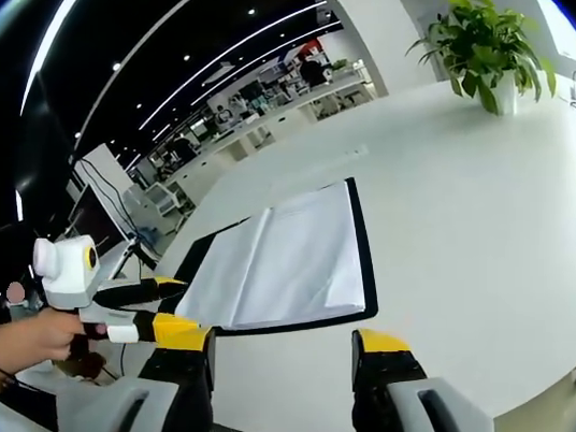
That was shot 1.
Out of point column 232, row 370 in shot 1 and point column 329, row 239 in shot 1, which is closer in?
point column 232, row 370 in shot 1
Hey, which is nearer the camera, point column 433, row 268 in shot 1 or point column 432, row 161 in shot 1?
point column 433, row 268 in shot 1
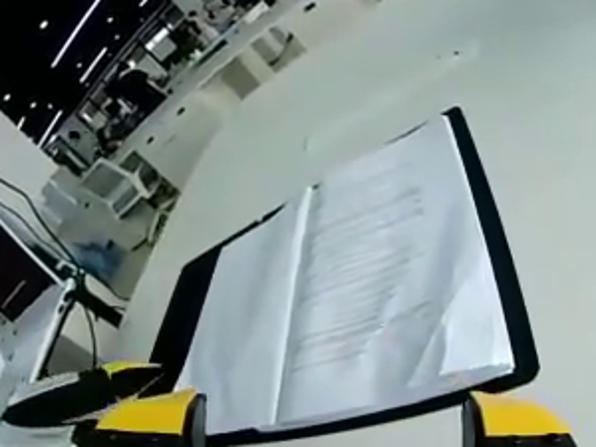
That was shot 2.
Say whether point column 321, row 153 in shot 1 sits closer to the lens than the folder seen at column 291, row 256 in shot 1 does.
no
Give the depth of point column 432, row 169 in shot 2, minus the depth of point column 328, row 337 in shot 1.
0.160 meters
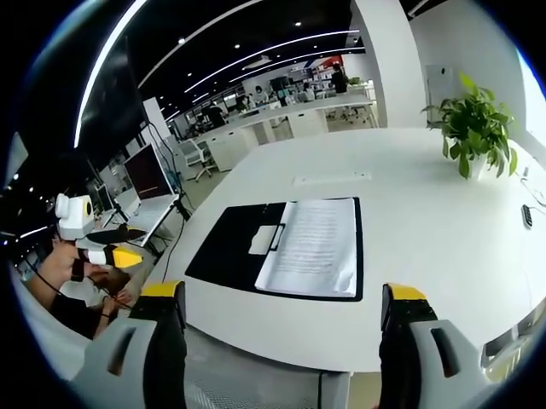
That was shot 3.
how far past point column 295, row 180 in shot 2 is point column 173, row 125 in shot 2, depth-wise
2.205 meters
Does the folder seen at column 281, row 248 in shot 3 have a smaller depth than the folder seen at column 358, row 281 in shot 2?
no
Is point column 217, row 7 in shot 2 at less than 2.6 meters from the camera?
no
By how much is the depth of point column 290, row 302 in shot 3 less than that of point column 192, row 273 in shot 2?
0.313 meters
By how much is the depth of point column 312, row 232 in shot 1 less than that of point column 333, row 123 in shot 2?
0.262 meters
